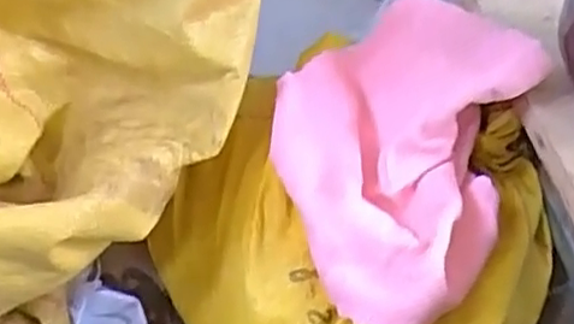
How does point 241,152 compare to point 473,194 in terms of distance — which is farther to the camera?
point 241,152

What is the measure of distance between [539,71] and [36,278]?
35.7 centimetres

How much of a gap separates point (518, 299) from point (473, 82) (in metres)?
0.147

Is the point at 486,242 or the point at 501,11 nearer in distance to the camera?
the point at 486,242

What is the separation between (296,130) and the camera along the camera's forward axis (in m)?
0.588

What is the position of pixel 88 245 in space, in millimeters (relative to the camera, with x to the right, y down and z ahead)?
(-115, 48, 453)

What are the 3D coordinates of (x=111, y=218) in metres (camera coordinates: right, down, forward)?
(-0.100, 0.032, 0.445)

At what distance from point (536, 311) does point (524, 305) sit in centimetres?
1.9

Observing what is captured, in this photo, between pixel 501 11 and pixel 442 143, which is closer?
pixel 442 143

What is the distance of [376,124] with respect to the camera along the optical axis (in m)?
0.575

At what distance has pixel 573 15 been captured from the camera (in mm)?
557

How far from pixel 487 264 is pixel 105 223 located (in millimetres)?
247

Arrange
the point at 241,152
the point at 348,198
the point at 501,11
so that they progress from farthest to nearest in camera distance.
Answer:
the point at 501,11, the point at 241,152, the point at 348,198

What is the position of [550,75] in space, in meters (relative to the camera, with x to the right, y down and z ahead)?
(0.185, -0.061, 0.541)

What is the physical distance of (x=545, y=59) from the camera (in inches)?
21.36

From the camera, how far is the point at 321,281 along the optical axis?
494 mm

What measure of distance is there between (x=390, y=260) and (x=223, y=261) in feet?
0.383

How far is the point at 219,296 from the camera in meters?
0.518

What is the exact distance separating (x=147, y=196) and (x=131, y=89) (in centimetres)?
10.9

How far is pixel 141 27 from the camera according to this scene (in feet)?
1.717

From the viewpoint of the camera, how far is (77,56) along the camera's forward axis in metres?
0.512

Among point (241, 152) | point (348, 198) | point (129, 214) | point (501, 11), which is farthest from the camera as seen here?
point (501, 11)

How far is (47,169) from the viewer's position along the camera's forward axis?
496 mm
